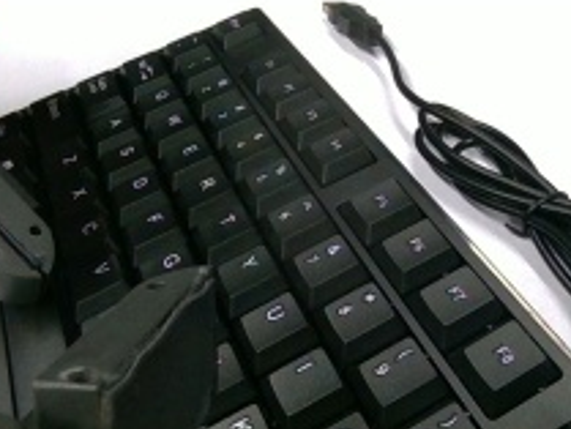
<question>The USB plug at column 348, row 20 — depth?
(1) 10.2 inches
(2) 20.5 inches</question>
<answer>1</answer>
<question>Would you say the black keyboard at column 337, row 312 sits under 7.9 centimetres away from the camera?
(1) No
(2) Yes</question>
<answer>1</answer>
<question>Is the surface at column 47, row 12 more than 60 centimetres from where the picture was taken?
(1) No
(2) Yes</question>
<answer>1</answer>
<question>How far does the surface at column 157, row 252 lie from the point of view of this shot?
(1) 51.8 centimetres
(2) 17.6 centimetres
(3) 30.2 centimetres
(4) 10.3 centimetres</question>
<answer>2</answer>
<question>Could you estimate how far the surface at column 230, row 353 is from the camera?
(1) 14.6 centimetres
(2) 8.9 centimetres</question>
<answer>1</answer>
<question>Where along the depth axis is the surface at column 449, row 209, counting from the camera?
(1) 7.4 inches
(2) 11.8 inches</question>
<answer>1</answer>
